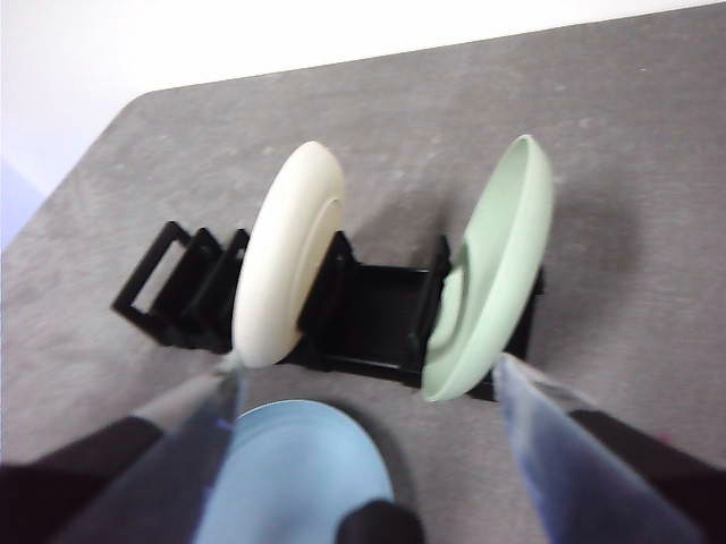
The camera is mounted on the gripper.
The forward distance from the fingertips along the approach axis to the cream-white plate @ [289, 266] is 21.8 centimetres.
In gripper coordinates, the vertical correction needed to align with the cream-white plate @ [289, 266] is 5.4 centimetres down.
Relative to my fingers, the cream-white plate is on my left.
